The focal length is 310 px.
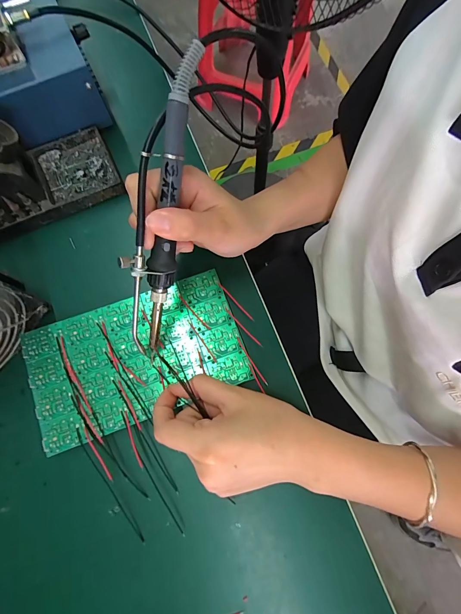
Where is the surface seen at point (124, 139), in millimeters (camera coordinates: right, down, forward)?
(-115, -181, 335)

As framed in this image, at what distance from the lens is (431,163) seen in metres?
0.20

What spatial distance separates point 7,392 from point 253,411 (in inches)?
8.37

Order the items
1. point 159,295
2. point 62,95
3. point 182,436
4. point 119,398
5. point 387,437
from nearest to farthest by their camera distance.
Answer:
point 182,436 → point 159,295 → point 119,398 → point 62,95 → point 387,437

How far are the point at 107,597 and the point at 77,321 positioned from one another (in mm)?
211

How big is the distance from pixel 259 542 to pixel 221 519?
3.3 centimetres

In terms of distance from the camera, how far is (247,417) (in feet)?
0.69

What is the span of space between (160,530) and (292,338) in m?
0.26

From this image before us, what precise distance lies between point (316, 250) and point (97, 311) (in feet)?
0.96

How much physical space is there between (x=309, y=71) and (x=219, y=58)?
1.250 ft

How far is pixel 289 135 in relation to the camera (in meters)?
1.25

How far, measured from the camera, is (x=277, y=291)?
0.46 m

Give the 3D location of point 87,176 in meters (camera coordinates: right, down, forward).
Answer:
(-0.144, -0.131, 0.311)

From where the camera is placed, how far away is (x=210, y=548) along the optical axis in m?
0.24

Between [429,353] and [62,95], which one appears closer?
[429,353]

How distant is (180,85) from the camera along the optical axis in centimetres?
17.7

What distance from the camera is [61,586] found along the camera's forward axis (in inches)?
9.07

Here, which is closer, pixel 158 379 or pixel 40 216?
pixel 158 379

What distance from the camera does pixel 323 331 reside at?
0.41 meters

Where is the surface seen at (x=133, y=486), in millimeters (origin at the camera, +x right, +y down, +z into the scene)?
(-76, 140, 242)

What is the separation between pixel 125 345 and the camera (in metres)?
0.26

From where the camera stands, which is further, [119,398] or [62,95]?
[62,95]

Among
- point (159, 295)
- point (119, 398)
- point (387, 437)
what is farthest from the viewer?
point (387, 437)
